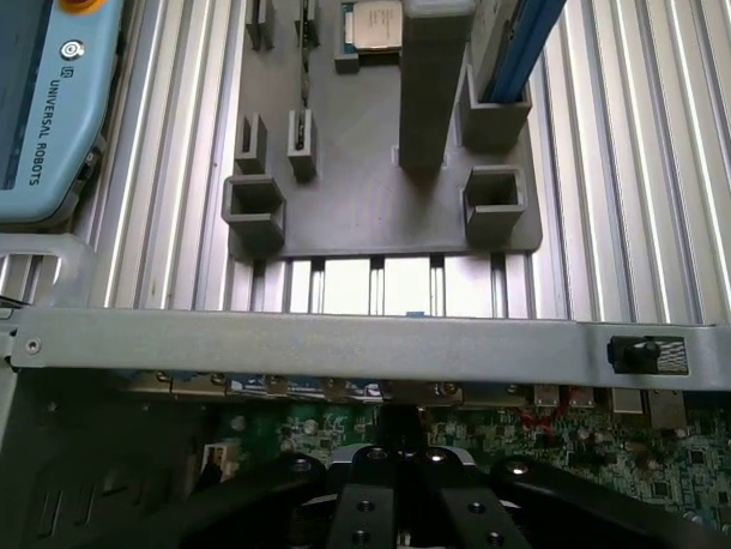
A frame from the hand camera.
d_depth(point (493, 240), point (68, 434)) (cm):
15.5
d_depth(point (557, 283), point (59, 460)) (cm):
15.4
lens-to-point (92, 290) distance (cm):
31.5
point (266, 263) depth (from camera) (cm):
31.5
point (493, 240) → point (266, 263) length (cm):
15.0
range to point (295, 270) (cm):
31.3
